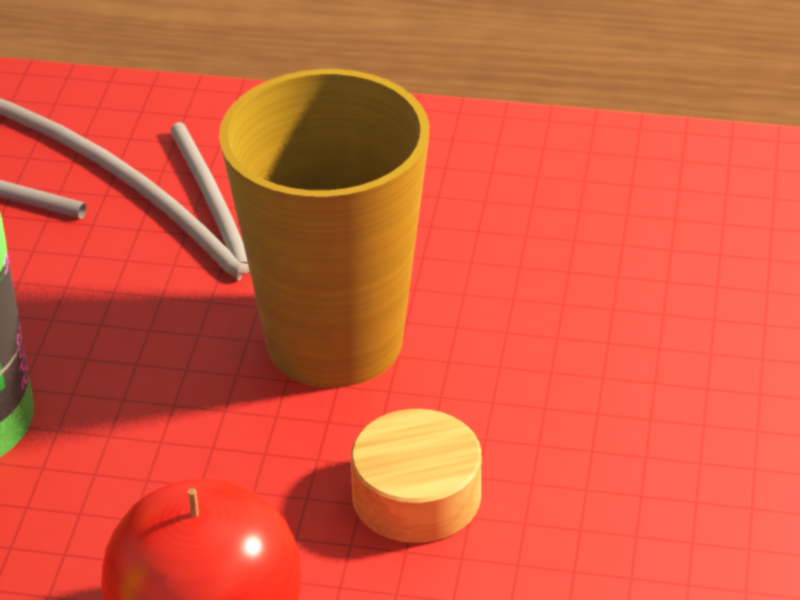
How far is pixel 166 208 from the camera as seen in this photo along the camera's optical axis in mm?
867

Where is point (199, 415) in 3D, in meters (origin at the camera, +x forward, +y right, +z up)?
(0.787, -0.071, -0.041)

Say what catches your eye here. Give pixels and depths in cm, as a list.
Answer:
- cup (332, 238): 73.9 cm

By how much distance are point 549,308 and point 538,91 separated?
60.15 inches

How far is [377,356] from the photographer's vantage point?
792 mm

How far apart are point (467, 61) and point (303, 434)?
163.1 cm

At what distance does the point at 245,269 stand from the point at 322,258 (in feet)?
0.328

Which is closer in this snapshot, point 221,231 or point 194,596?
point 194,596

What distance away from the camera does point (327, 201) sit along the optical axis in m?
0.726

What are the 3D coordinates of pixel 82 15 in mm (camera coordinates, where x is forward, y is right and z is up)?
(2456, -352, 316)

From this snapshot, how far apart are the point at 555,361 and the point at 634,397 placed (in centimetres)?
3.3

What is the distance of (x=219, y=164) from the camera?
0.895 metres

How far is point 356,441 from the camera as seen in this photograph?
0.746 meters

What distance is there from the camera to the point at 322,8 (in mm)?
2458

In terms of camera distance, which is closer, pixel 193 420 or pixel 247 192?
pixel 247 192

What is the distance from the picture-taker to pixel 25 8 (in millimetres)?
2468

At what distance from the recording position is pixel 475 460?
2.421ft

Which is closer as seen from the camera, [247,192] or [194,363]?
[247,192]
